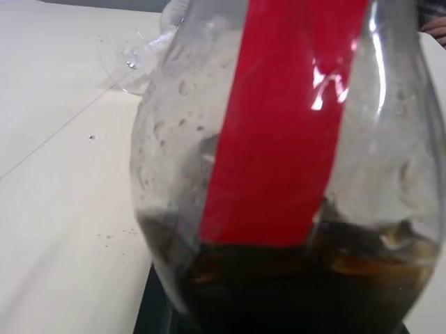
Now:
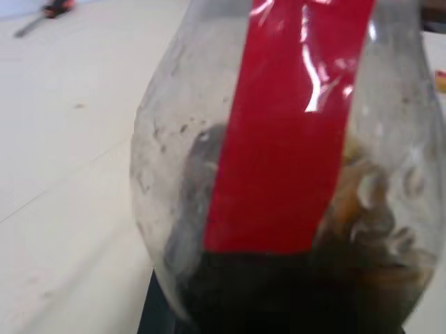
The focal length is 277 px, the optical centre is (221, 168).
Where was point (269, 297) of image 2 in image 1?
on the gripper
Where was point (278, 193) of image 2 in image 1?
on the gripper
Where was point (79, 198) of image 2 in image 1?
out of view
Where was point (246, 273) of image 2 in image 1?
on the gripper
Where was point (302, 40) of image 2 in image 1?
moved
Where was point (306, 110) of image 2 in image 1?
moved
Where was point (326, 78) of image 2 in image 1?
moved
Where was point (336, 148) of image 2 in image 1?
on the gripper
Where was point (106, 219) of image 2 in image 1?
out of view
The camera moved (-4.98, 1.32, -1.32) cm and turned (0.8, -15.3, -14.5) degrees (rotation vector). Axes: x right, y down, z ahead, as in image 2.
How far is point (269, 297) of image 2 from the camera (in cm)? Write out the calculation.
In image 1: it moves with the camera, so can't triangulate
Estimated depth ≈ 6.0 cm
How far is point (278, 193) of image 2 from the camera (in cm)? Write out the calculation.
In image 1: it moves with the camera, so can't triangulate
Estimated depth ≈ 6.1 cm
